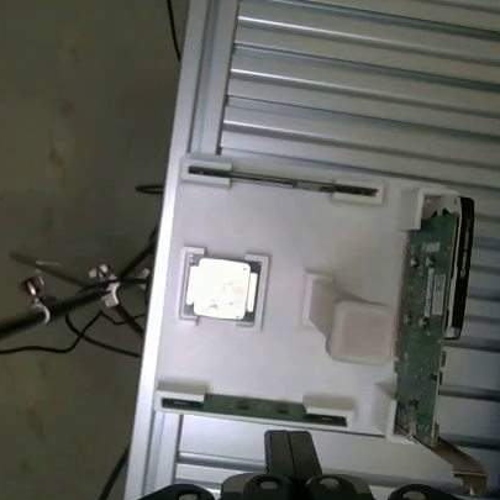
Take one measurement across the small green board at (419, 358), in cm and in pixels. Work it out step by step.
Real size ≈ 14.6 cm
Edges: (412, 435), (433, 217)
Apparent size = √((433 - 412)² + (435 - 217)²) = 219 px
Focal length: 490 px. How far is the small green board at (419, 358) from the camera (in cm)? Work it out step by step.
Depth = focal length × real size / apparent size = 490 × 14.6 / 219 = 32.7 cm
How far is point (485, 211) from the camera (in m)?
0.38
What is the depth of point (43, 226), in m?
1.23
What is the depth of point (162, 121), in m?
1.21
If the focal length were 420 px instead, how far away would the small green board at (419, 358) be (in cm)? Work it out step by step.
Depth = focal length × real size / apparent size = 420 × 14.6 / 219 = 28.0 cm
